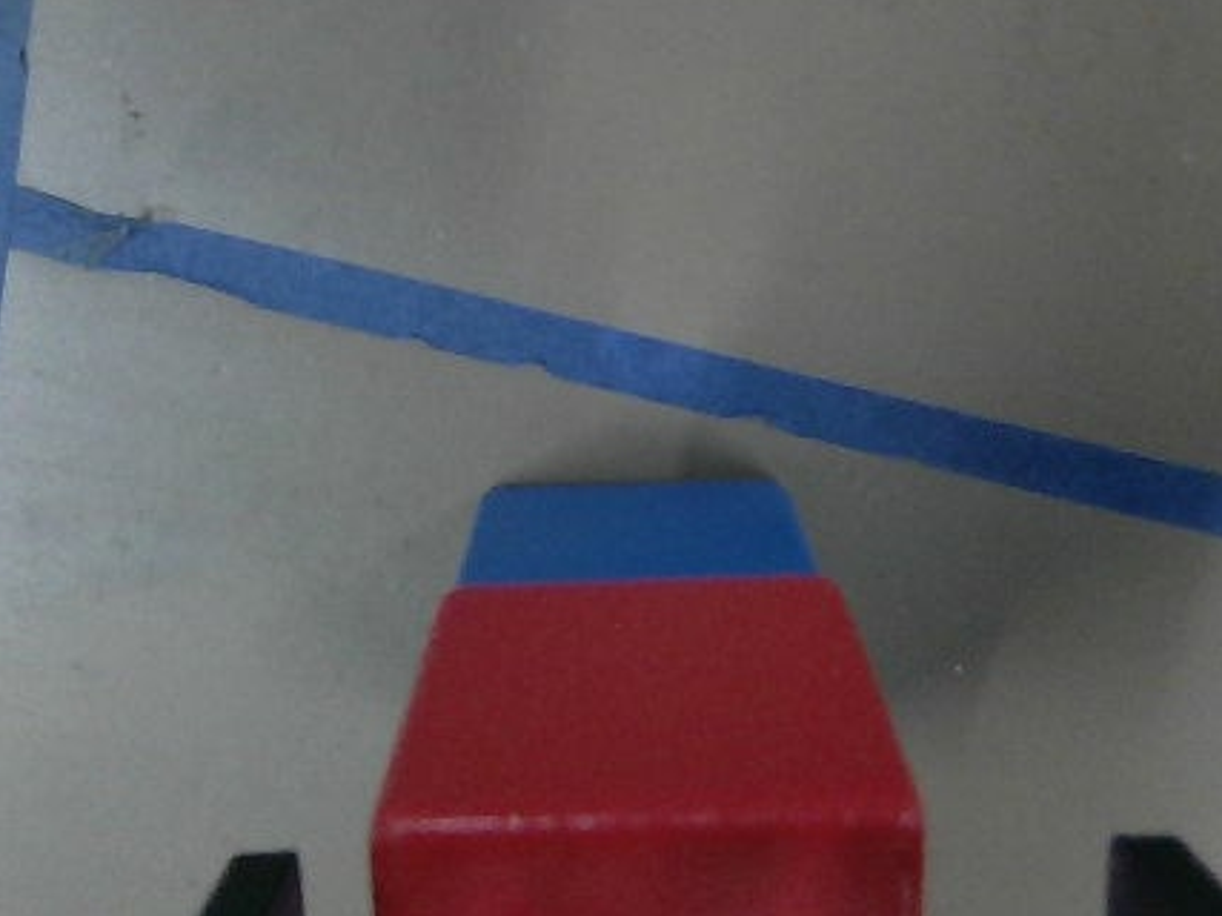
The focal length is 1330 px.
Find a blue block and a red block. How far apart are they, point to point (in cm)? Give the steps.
Blue block: pixel (639, 530), depth ≈ 19.3 cm
Red block: pixel (651, 822), depth ≈ 11.9 cm
Gap across the image ≈ 1.9 cm
Depth gap = 19.3 − 11.9 = 7.4 cm
Distance = √(gap across the image² + depth gap²) = √(1.9² + 7.4²) = 7.6 cm
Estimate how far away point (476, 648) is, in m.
0.15
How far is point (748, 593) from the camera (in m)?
0.16
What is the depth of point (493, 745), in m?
0.13
